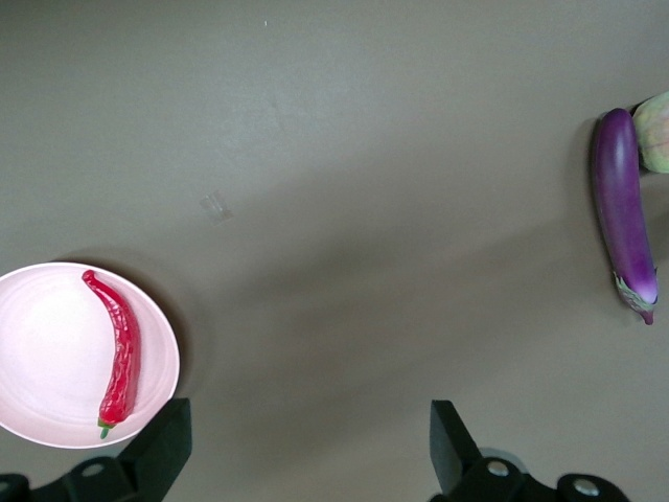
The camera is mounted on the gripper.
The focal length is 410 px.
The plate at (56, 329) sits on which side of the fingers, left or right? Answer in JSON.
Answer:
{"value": "left"}
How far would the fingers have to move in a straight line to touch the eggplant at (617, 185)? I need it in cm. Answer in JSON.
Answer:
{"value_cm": 39.4}
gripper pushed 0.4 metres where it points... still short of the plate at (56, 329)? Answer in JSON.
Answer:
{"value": false}
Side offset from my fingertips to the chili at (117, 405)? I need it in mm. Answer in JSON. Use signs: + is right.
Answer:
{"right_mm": -214}
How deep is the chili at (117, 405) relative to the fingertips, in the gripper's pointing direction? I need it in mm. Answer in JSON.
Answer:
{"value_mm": 235}
